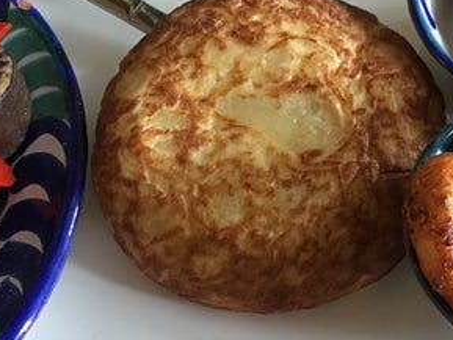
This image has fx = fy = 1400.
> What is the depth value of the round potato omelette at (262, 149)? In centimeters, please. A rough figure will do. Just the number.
51
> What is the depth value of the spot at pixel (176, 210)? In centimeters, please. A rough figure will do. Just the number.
51
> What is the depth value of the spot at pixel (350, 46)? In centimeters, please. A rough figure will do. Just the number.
54
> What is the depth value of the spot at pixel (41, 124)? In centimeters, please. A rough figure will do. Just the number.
54
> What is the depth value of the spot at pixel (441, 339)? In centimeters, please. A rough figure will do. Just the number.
51
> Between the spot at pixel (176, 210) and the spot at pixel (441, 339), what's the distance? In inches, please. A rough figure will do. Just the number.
4
